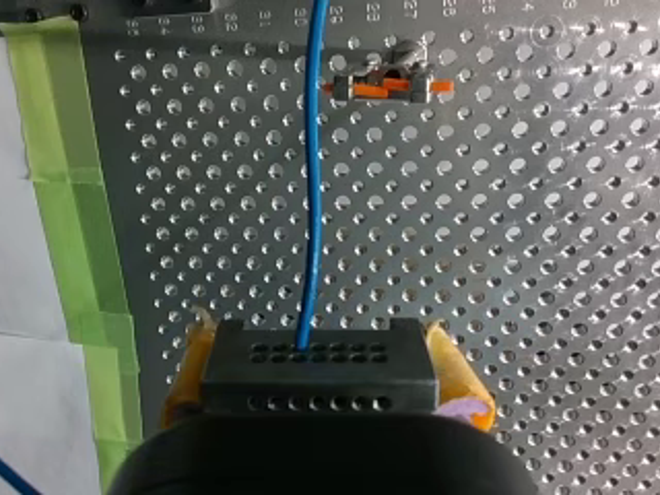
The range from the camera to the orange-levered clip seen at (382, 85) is 19.8 cm.
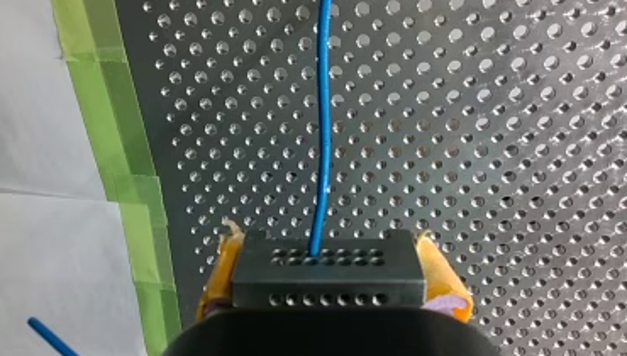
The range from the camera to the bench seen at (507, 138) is 35.4 cm.
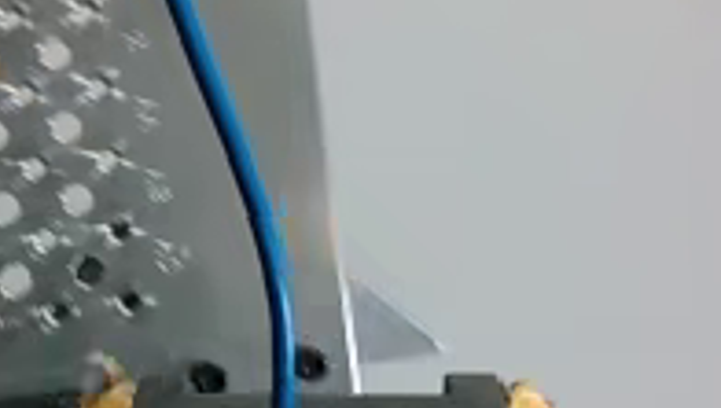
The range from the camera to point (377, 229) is 33.9 cm.
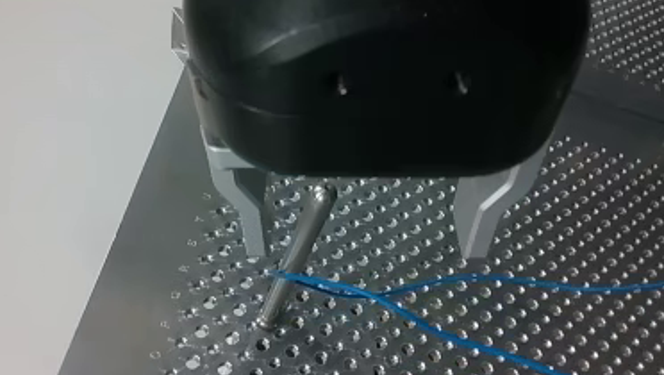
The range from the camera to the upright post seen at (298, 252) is 27.5 cm.
